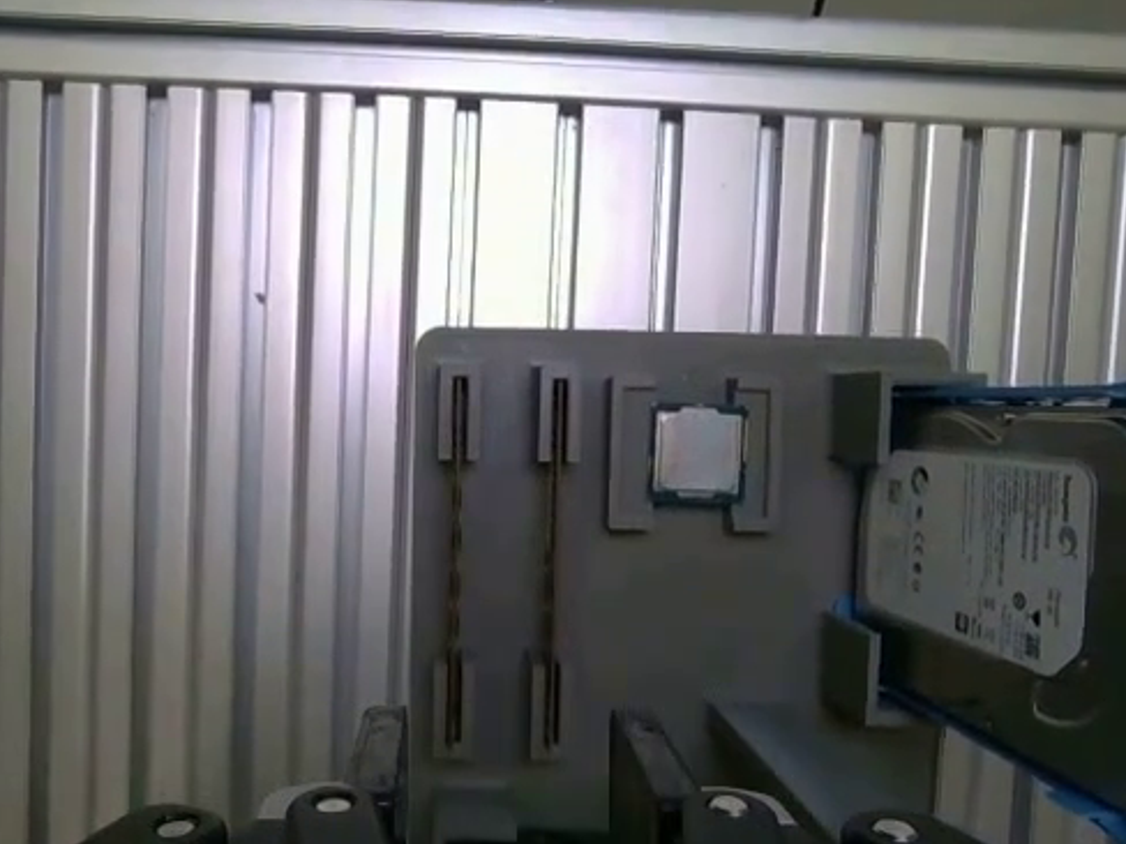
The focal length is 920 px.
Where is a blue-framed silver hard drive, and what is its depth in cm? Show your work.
Location: (1007, 559)
Opposite edges: (1018, 390), (1018, 755)
Apparent span = 755 − 390 = 365 px
Actual span ≈ 10.5 cm
Depth = focal length × actual span / apparent span = 920 × 10.5 / 365 = 26.5 cm
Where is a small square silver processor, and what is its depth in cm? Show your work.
Location: (700, 448)
Opposite edges: (694, 503), (700, 407)
Apparent span = √((700 − 694)² + (503 − 407)²) = 96 px
Actual span ≈ 3.6 cm
Depth = focal length × actual span / apparent span = 920 × 3.6 / 96 = 34.5 cm
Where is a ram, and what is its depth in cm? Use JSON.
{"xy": [453, 559], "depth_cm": 34.7}
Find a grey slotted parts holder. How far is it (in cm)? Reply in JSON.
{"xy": [628, 628], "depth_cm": 35.2}
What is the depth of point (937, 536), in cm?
29.6
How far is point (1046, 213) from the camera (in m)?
0.354
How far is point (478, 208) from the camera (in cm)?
35.1
